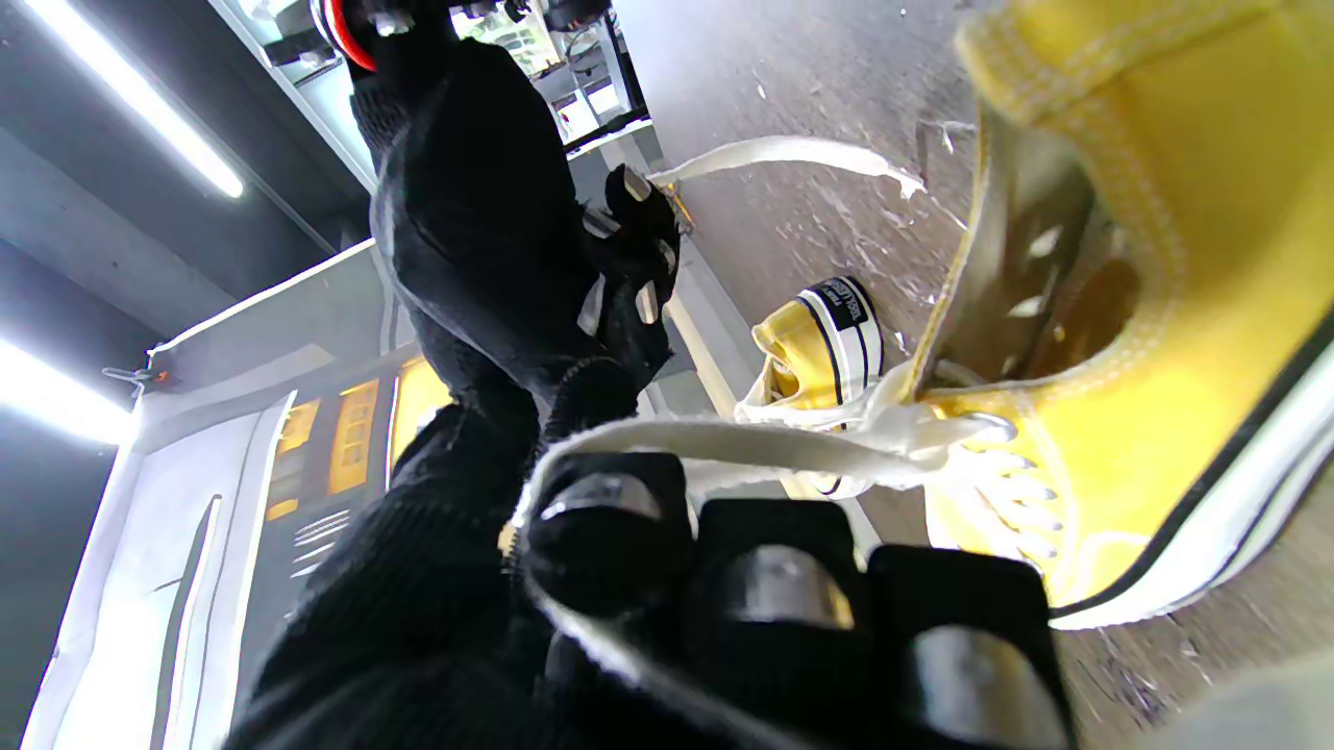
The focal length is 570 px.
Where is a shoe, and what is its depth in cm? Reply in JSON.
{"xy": [817, 340], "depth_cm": 33.4}
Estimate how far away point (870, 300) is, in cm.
34.0
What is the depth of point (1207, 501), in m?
0.113
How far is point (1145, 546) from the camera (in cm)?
13.1
